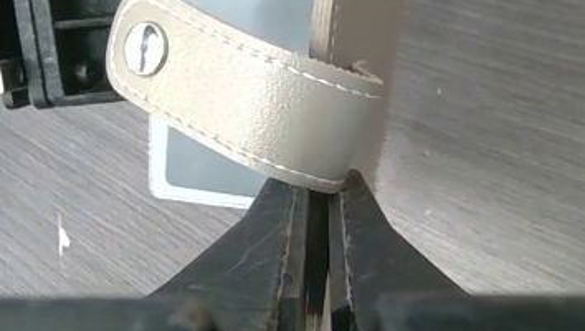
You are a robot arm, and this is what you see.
(1) Work out how far the spot at pixel column 443, row 151 is from the camera's viewpoint.
Solution: approximately 28.5 centimeters
(2) Work out how far the spot at pixel column 280, row 315 is from the camera's viewpoint.
Solution: approximately 7.5 centimeters
(3) Work out how far the spot at pixel column 50, row 275 is from the camera's viewpoint.
Solution: approximately 42.1 centimeters
(4) Work out how far the spot at pixel column 98, row 149 is from the camera's viewpoint.
Solution: approximately 40.9 centimeters
(5) Work out how far the spot at pixel column 316, row 30 is from the camera's viewpoint.
Solution: approximately 12.6 centimeters
